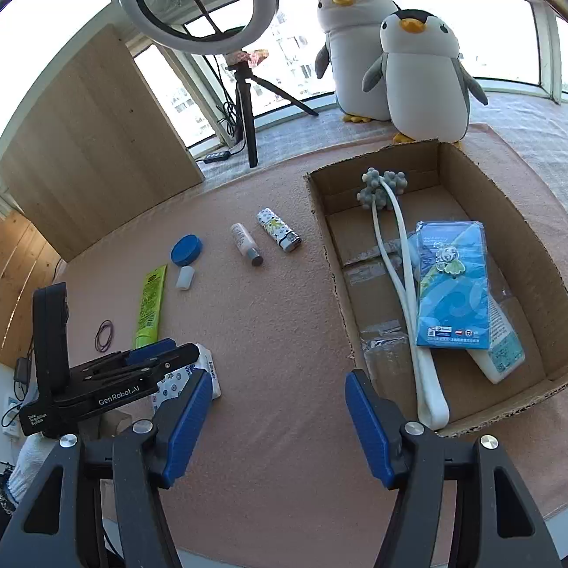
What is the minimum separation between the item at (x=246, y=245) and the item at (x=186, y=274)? approx. 2.7 inches
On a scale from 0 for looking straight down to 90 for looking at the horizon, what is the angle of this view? approx. 39°
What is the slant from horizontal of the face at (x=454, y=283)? approx. 10°
